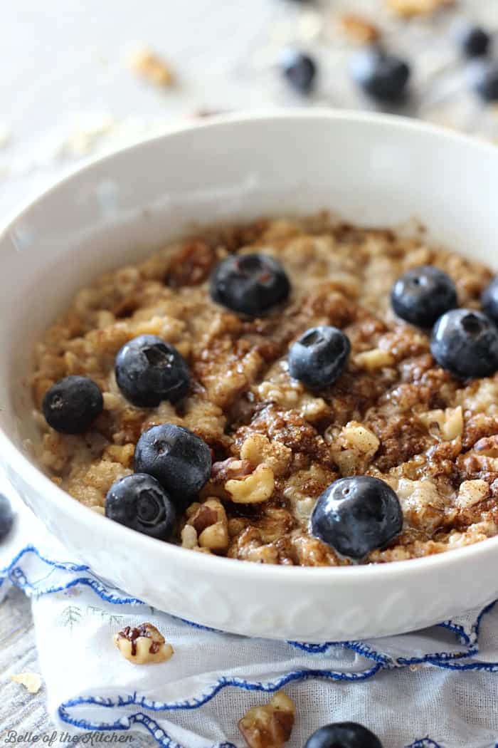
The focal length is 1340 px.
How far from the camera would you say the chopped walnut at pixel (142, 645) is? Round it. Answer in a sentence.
The camera is 26 centimetres from the chopped walnut at pixel (142, 645).
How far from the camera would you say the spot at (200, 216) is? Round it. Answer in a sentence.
The camera is 34 centimetres from the spot at (200, 216).
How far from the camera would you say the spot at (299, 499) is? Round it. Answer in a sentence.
The camera is 26 centimetres from the spot at (299, 499).
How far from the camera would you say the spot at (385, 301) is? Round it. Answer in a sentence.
The camera is 31 centimetres from the spot at (385, 301).
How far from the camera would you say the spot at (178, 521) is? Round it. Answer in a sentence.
The camera is 26 centimetres from the spot at (178, 521).
